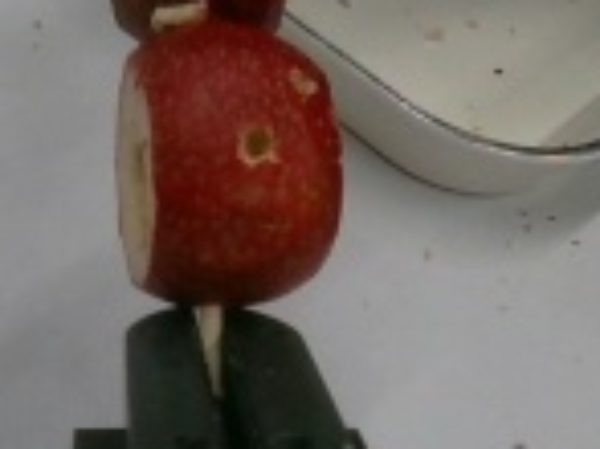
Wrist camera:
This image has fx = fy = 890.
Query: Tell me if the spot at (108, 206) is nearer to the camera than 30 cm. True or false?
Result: true
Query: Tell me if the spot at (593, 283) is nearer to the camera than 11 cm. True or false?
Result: false
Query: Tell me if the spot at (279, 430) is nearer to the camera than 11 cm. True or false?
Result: true
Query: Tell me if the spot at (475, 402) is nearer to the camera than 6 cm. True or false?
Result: false
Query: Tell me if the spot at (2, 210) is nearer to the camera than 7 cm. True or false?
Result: false
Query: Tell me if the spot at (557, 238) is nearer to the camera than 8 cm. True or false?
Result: false
